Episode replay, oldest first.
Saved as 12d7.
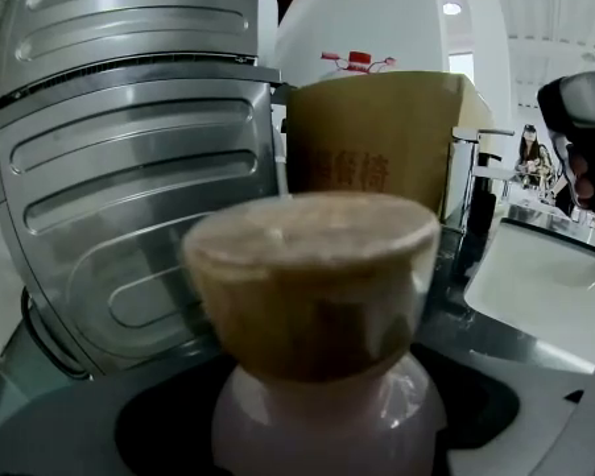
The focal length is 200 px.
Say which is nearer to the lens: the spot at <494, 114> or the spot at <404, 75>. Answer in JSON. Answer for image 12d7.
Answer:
{"answer": "spot at <404, 75>"}
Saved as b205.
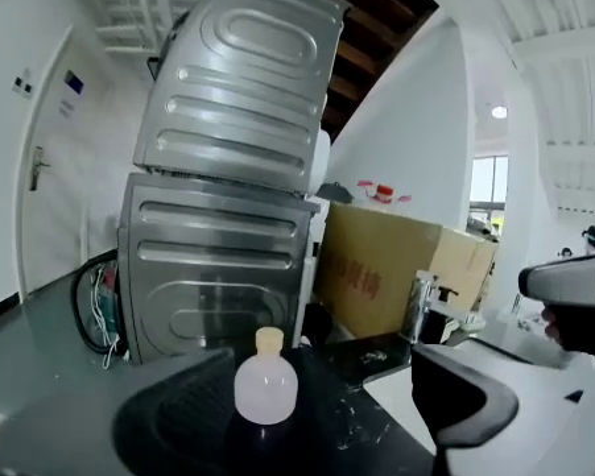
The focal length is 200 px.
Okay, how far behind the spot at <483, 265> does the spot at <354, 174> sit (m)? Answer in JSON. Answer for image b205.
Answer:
{"answer_m": 1.126}
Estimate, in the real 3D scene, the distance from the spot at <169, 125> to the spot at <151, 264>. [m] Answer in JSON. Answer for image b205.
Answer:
{"answer_m": 0.340}
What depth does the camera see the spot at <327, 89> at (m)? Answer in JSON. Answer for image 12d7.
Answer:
{"answer_m": 0.460}
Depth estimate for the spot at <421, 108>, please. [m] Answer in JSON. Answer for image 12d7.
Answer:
{"answer_m": 0.305}
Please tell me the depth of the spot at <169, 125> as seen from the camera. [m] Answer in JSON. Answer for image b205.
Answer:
{"answer_m": 0.424}
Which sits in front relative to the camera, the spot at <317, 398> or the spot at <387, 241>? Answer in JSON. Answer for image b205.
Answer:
{"answer": "spot at <317, 398>"}
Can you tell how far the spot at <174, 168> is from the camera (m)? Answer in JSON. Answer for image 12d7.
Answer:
{"answer_m": 0.299}
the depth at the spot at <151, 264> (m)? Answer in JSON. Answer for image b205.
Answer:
{"answer_m": 0.455}
